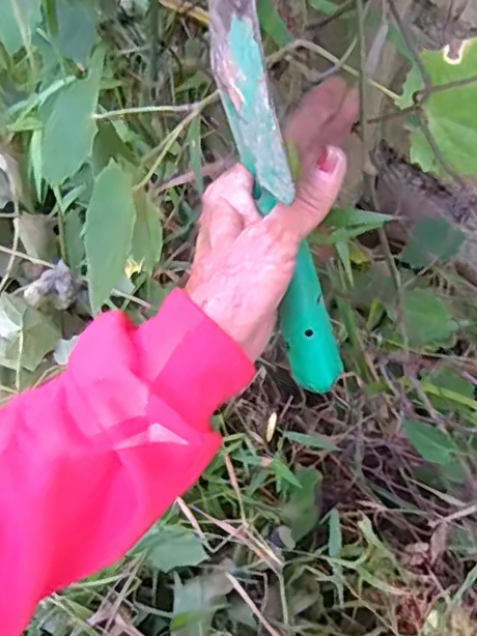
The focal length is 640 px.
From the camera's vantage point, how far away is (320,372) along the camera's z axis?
328mm

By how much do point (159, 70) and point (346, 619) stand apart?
25.51 inches

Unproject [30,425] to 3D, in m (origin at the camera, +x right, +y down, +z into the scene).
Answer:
(-0.088, 0.046, 0.266)

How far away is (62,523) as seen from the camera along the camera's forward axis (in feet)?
0.887

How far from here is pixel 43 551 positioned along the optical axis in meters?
0.268

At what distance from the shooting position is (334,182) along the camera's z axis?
0.282m

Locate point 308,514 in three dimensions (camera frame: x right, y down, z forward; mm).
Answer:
(75, 214, 697)

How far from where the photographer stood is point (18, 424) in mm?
268

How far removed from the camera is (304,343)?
320mm

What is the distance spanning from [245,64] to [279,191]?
50mm

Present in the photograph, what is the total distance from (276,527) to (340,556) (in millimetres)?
73

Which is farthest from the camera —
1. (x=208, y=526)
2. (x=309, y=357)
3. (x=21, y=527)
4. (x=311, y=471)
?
(x=311, y=471)

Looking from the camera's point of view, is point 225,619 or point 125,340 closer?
point 125,340

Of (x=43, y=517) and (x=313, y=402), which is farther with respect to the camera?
(x=313, y=402)

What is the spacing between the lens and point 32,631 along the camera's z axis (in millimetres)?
581

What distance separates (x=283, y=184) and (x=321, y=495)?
1.740 feet

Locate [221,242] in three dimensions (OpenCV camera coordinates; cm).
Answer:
(-0.8, -3.3, 27.7)

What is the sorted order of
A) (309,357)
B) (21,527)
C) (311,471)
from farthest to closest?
1. (311,471)
2. (309,357)
3. (21,527)

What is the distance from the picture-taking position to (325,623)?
2.323 ft

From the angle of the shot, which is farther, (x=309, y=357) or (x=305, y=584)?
(x=305, y=584)

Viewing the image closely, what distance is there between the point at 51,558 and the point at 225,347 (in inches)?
4.64

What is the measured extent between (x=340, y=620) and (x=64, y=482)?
2.044 feet

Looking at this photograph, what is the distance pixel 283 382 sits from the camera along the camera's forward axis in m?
0.746
